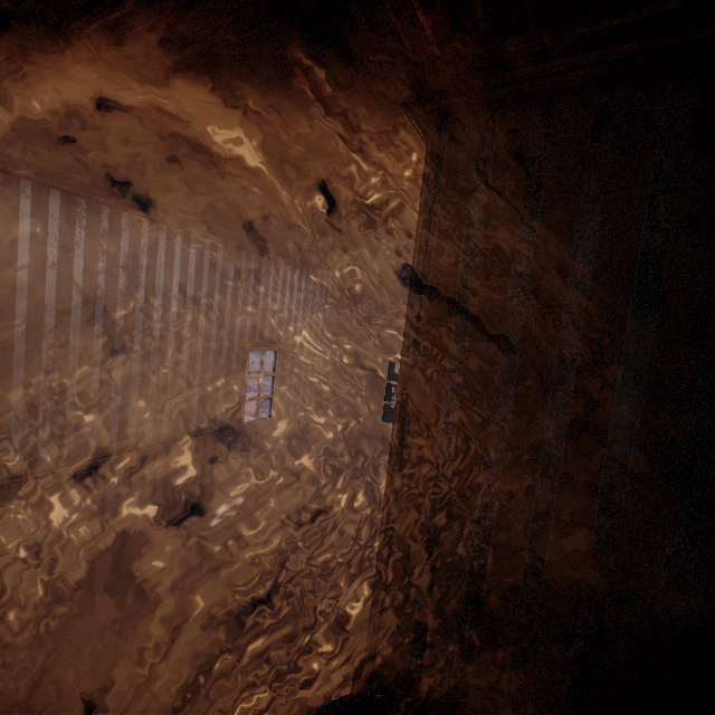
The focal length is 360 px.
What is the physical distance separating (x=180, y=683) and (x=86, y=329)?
11.3 feet

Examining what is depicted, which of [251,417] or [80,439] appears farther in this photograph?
[251,417]

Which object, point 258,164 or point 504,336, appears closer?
point 504,336

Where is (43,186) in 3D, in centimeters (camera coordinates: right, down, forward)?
(-306, -167, 348)

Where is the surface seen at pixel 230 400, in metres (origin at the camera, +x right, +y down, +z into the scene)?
(-2.08, 0.70, 5.86)

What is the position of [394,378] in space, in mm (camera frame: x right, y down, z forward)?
(3065, 1693, 29281)

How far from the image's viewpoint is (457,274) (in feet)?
5.51

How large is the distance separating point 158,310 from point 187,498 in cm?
272

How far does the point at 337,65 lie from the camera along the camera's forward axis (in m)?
1.73

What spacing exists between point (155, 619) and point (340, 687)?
169 cm

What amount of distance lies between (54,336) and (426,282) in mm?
4000

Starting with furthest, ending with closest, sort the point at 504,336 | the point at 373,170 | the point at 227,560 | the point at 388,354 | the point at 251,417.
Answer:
the point at 251,417, the point at 388,354, the point at 227,560, the point at 373,170, the point at 504,336

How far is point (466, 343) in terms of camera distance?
1.66 m

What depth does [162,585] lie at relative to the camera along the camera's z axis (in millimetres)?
3502

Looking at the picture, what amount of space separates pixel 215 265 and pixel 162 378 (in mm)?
1777

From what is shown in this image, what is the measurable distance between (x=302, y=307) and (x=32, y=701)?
587cm

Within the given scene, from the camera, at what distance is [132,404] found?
14.8ft

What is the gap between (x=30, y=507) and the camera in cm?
370

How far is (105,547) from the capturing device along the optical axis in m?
3.95

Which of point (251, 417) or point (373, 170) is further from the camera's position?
point (251, 417)

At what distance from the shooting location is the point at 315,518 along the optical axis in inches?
198

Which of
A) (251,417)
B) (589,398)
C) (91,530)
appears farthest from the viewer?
(251,417)

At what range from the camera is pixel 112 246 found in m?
4.06
